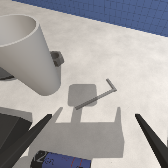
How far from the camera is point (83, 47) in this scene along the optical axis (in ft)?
0.925

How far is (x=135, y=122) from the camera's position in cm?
15.9

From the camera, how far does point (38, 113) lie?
0.194 meters

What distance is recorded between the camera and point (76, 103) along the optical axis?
19.4 cm

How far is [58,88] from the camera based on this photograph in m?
0.213

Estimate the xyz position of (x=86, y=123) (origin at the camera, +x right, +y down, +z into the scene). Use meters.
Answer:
(0.005, 0.064, 0.172)

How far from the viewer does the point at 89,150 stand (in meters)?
0.150

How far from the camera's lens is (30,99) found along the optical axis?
0.213 m

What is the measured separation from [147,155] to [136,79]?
0.438ft

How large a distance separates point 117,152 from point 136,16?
16.98 inches

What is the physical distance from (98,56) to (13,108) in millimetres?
201

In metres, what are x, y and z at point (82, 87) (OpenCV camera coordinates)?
(-0.001, 0.007, 0.212)

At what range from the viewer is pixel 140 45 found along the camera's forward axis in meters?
0.264

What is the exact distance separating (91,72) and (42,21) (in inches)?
11.26

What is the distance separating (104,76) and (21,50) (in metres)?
0.147

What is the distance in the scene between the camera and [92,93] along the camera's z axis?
0.201 metres

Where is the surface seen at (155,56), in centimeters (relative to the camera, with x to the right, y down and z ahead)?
(18.3, -7.0, 23.4)
